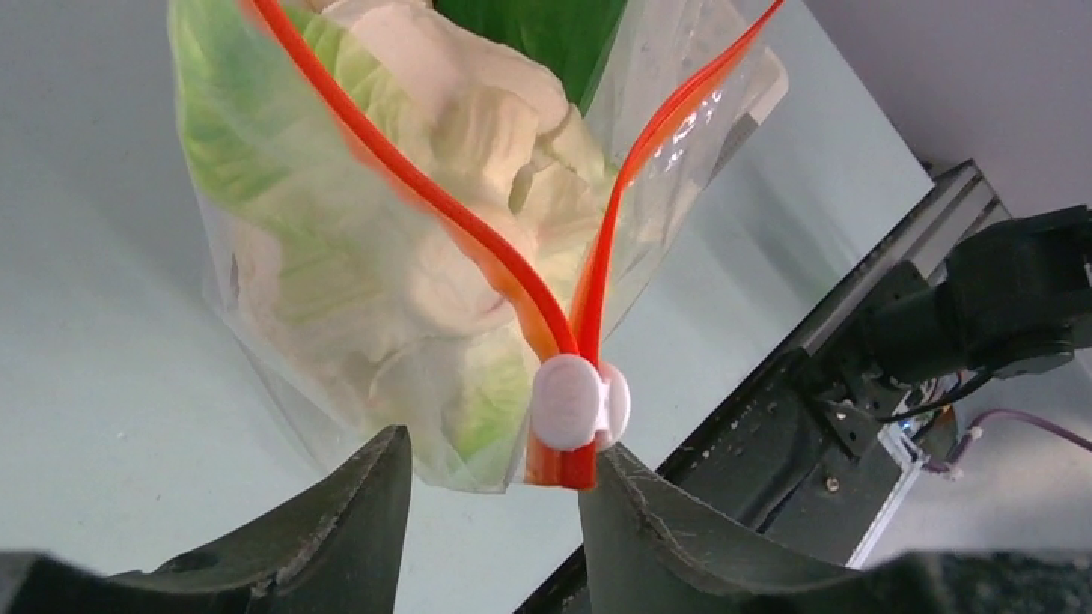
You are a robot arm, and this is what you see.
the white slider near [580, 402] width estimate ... 2 centimeters.
